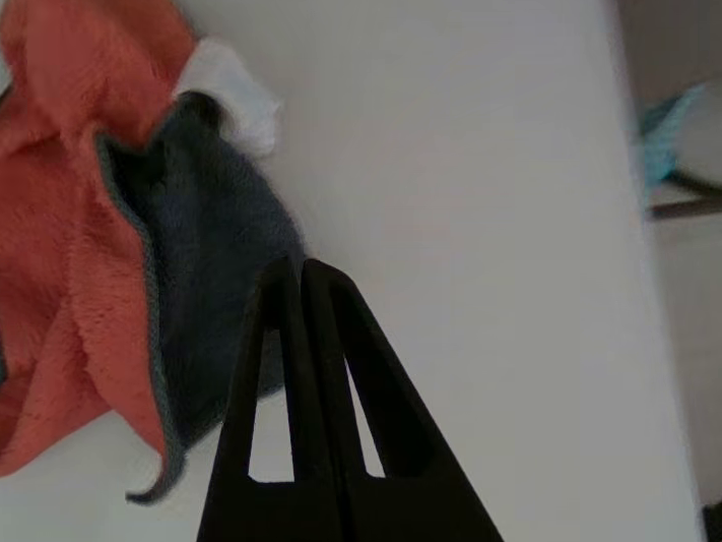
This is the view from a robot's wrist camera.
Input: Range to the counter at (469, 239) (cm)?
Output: approx. 27.2 cm
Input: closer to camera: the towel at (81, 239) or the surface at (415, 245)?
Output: the towel at (81, 239)
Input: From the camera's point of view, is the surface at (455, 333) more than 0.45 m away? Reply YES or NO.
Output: NO
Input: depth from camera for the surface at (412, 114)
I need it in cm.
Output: approx. 26.6 cm
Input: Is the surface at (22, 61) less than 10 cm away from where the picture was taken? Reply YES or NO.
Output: NO
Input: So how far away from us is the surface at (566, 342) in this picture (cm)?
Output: approx. 28.0 cm
